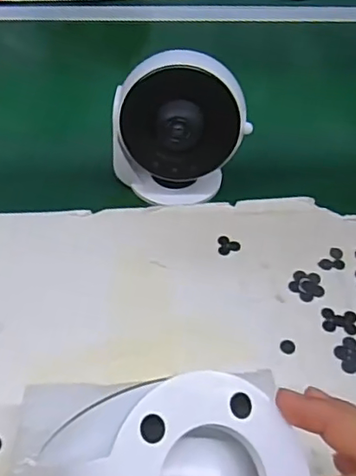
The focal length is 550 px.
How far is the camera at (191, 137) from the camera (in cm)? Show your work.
Opposite edges: (179, 50), (179, 205)
Real span ≈ 13.2 cm
Span in pixels = 205 − 50 = 155 px
Depth = focal length × real span ÷ span in pixels = 550 × 13.2 ÷ 155 = 46.8 cm
